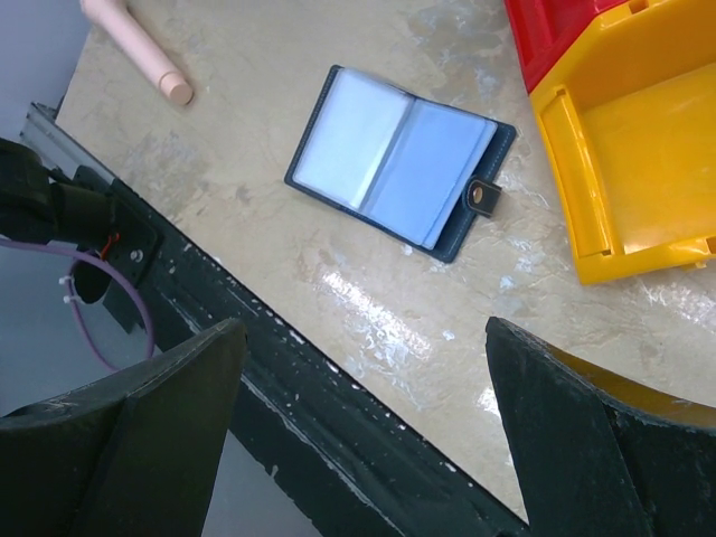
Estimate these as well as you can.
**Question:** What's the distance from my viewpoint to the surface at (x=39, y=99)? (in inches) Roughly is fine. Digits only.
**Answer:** 25

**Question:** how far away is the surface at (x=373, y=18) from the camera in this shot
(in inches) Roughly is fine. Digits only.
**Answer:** 14

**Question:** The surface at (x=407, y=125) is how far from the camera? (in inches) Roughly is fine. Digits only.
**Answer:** 13

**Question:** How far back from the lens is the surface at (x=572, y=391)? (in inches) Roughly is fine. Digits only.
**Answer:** 3

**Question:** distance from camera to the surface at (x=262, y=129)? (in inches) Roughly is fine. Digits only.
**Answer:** 16

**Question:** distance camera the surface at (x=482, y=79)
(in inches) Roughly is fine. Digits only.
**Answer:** 12

